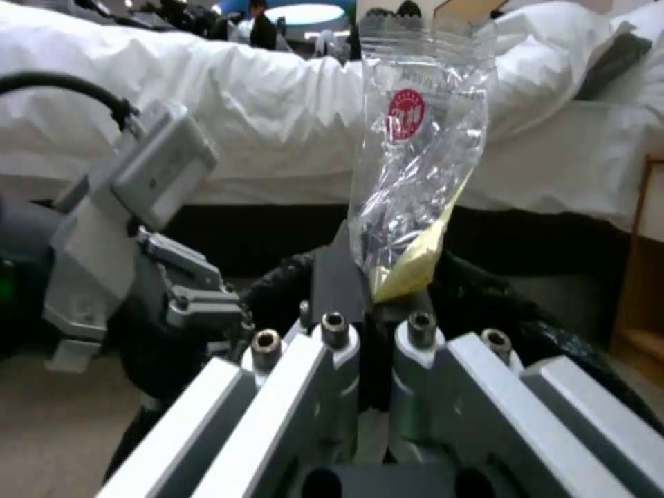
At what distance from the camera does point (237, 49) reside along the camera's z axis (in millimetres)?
629

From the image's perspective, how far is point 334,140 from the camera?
63.6 cm

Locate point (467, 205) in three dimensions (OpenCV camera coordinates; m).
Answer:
(0.302, -0.076, 0.754)

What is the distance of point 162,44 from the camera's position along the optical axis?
606 millimetres

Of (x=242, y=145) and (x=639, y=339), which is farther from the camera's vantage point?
(x=639, y=339)

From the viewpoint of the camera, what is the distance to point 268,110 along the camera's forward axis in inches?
24.21

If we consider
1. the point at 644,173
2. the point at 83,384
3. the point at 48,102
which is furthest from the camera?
the point at 644,173

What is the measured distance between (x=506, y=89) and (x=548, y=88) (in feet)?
0.325

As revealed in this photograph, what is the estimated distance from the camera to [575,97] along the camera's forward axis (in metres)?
0.889

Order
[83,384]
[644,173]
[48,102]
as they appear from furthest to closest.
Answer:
[644,173] → [83,384] → [48,102]

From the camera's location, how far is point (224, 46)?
623 millimetres

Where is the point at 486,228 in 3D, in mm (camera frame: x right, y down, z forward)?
(365, -40, 800)

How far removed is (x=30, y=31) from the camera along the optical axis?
56.5cm

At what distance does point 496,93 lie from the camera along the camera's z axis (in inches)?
27.69

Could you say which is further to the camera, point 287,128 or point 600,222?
point 600,222

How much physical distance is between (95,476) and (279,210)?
447 mm

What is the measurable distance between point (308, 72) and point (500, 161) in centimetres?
44.2

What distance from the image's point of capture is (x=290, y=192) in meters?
0.667

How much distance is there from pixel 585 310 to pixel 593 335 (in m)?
0.085

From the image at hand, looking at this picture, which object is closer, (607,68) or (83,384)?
(83,384)

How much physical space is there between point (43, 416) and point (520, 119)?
1.025 meters

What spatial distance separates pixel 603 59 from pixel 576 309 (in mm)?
495

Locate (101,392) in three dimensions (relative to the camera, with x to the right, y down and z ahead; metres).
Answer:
(-0.461, 0.211, 0.670)
